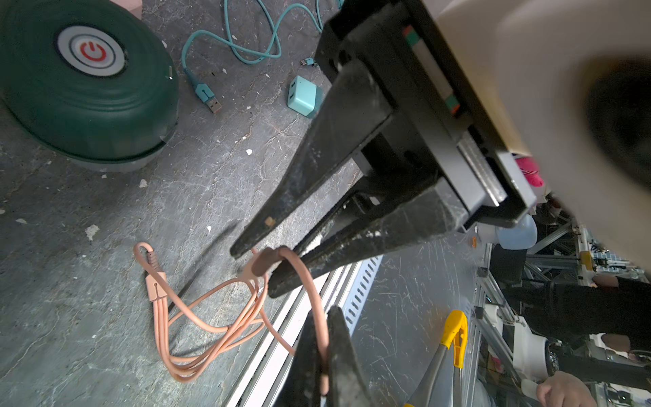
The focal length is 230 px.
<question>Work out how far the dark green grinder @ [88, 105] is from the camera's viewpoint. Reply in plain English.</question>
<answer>The dark green grinder @ [88, 105] sits 12.2 centimetres from the camera.</answer>
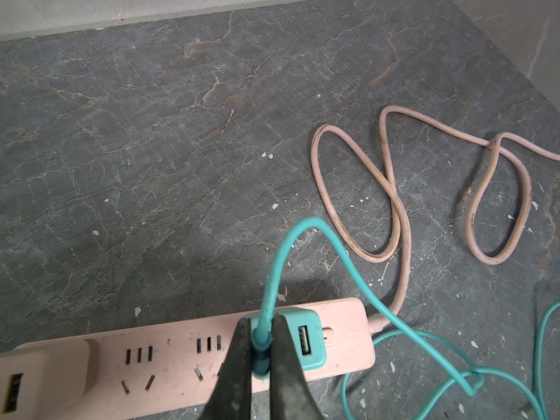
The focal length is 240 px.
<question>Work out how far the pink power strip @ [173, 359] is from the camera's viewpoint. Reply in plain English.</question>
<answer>The pink power strip @ [173, 359] sits 14.4 centimetres from the camera.</answer>
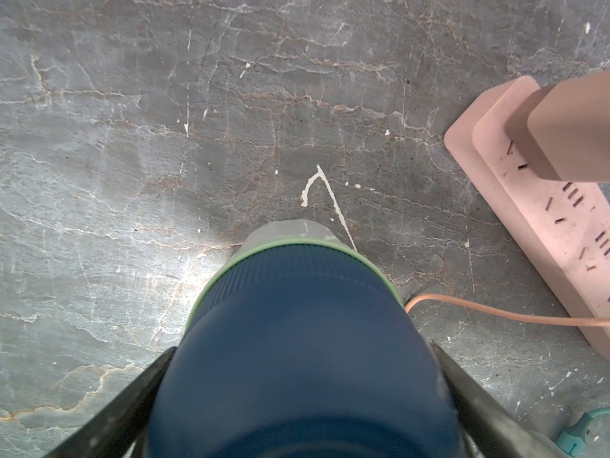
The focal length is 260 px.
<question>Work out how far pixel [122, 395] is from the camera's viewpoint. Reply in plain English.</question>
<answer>Pixel [122, 395] sits 6.5 centimetres from the camera.</answer>
